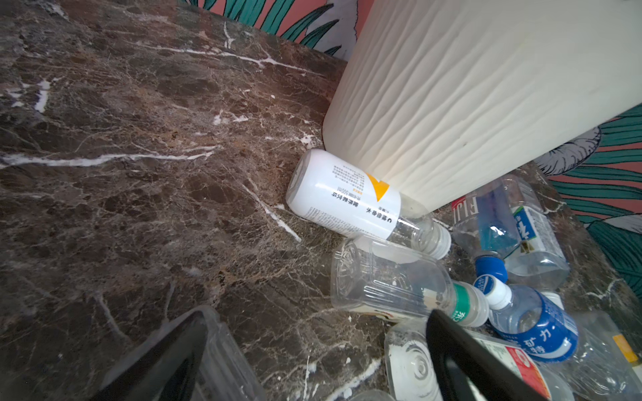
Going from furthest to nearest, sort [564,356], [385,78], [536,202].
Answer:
[536,202] > [564,356] > [385,78]

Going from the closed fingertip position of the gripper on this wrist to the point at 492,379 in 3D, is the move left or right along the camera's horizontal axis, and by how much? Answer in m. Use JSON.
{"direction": "right", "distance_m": 0.050}

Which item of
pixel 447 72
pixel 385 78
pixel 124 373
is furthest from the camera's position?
pixel 385 78

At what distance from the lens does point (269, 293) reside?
0.201 m

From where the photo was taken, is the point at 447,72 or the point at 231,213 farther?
the point at 231,213

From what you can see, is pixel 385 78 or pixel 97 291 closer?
pixel 97 291

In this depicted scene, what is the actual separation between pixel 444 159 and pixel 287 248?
173 millimetres

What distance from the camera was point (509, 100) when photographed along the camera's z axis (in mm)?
163

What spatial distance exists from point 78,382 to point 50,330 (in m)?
0.036

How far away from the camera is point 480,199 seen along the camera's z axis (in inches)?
12.54

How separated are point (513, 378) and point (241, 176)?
240mm

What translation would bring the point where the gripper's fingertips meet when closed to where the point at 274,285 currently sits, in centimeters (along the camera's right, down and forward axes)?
(-3.6, 2.8, 11.2)

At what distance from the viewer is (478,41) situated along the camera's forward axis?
0.152 m

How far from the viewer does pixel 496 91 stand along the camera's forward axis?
0.531 ft

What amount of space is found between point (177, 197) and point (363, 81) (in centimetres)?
21.4

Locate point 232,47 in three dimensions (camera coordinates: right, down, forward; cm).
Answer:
(-13.0, -21.6, 35.7)

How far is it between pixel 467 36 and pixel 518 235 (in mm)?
266

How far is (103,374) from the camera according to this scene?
0.141 meters

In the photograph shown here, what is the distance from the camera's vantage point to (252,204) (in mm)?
238

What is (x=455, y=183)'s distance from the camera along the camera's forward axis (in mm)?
238

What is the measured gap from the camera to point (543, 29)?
13.3cm

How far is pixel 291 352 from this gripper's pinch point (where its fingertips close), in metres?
0.117

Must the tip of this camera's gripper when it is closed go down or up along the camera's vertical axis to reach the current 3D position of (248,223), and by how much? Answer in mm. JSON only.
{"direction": "up", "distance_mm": 23}

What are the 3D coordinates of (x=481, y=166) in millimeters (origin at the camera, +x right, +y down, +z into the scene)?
(159, -24, 214)

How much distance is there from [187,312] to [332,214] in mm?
137

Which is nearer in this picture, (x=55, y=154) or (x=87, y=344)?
(x=87, y=344)

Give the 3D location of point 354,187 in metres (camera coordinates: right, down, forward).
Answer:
(0.037, -0.005, 0.210)
